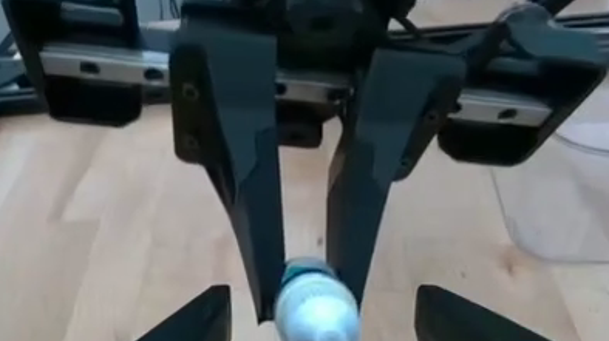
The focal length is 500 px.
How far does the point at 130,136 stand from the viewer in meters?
0.472

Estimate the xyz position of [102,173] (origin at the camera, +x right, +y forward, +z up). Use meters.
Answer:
(-0.180, 0.437, -0.003)

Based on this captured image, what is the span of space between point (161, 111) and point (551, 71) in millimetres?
395

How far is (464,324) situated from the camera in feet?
0.274

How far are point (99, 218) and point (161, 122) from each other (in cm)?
12.6

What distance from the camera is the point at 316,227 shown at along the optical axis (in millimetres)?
378

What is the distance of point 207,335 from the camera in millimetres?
78

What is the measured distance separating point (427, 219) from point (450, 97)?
0.236 metres

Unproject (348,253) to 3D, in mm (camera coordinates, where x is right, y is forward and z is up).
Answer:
(11, 132, -22)

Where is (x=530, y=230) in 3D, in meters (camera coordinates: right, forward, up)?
(0.161, 0.363, -0.044)

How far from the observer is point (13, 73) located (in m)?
0.534

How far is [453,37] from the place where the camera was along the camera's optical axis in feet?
1.735

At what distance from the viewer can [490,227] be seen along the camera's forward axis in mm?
368

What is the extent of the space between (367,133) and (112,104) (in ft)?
0.317

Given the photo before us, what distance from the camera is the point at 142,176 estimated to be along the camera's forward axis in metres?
0.430

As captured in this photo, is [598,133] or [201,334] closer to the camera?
[201,334]

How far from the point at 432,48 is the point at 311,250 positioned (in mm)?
230

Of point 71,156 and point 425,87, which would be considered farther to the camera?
point 71,156

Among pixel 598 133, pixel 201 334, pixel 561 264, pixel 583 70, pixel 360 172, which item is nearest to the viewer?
pixel 201 334

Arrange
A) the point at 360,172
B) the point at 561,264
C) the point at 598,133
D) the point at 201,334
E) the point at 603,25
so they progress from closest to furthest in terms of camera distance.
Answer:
the point at 201,334, the point at 360,172, the point at 561,264, the point at 598,133, the point at 603,25

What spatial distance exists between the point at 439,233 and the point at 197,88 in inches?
10.36

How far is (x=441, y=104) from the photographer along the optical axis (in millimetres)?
153

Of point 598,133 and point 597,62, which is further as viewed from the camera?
point 598,133
